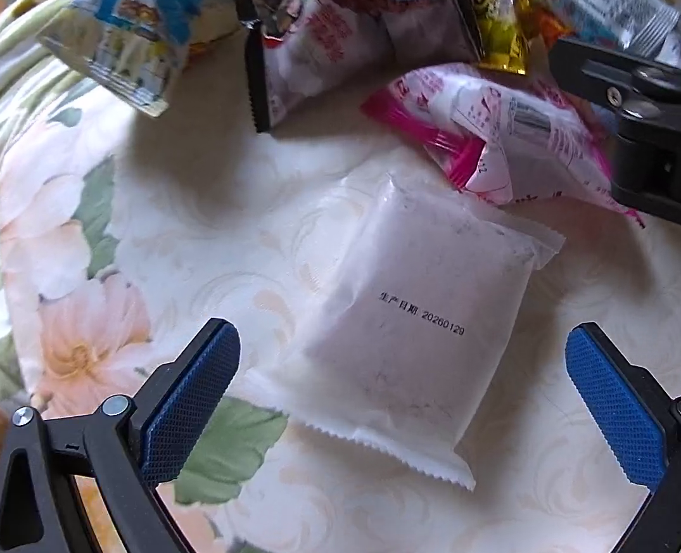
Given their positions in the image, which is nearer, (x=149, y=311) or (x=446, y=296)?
(x=446, y=296)

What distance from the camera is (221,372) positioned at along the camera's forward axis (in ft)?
0.356

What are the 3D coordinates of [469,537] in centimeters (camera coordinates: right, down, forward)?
(4.6, 11.1, 12.9)

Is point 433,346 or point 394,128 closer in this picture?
point 433,346

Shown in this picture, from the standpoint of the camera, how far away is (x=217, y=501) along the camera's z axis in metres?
0.142

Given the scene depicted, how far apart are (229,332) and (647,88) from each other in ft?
0.426

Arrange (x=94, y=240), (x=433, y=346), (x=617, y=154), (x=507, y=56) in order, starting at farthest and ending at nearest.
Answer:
1. (x=94, y=240)
2. (x=507, y=56)
3. (x=433, y=346)
4. (x=617, y=154)

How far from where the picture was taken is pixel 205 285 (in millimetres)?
169

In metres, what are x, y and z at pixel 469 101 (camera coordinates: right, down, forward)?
(0.045, -0.062, 0.124)

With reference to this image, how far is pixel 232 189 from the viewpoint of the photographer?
181 mm

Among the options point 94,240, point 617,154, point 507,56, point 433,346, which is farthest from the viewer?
point 94,240

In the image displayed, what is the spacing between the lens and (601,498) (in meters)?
0.124

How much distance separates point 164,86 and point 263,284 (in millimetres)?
100

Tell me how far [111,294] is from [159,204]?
2.04 inches

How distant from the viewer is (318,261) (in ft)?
0.551

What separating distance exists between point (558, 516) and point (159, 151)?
0.263 metres

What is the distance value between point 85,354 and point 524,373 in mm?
203

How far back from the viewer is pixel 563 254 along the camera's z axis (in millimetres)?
158

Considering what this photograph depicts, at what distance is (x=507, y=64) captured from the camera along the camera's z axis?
14.9cm

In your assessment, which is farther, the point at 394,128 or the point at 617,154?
the point at 394,128

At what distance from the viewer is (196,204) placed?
180 mm

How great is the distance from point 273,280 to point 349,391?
6.1 cm

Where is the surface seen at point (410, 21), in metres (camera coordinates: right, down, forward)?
(0.029, -0.118, 0.151)
